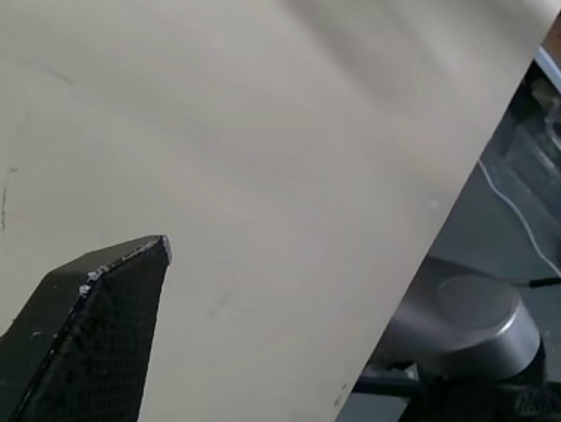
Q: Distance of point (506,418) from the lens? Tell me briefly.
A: Measured from the camera, point (506,418) is 358 mm away.
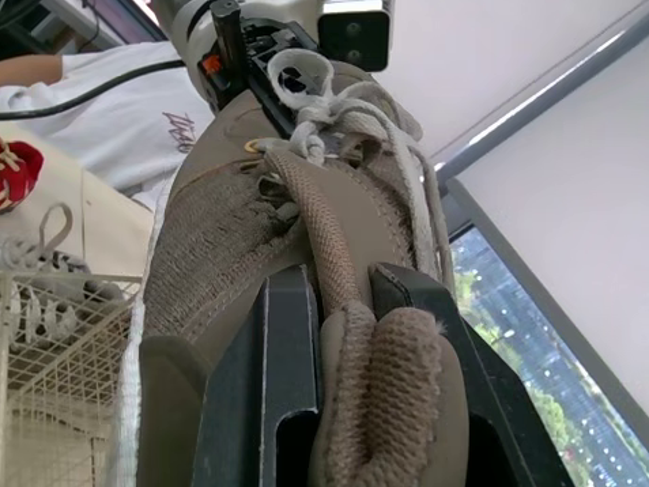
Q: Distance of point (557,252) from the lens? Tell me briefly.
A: Measured from the camera, point (557,252) is 1108 mm away.
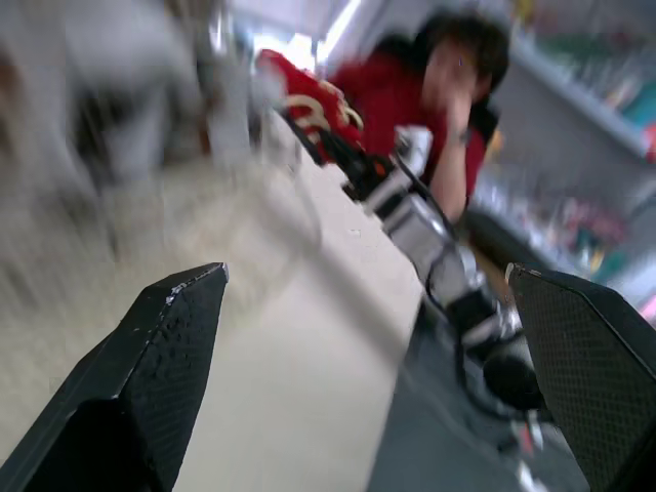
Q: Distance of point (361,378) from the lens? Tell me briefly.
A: Measured from the camera, point (361,378) is 378 mm away.
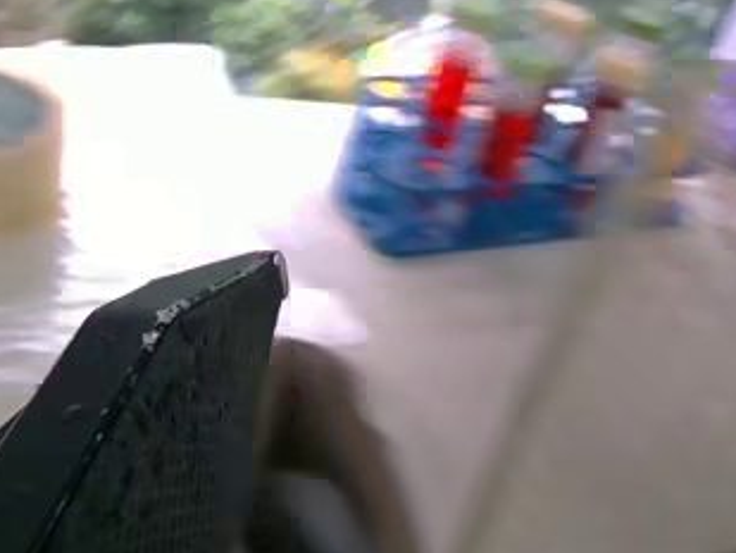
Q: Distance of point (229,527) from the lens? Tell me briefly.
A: Measured from the camera, point (229,527) is 91 mm away.
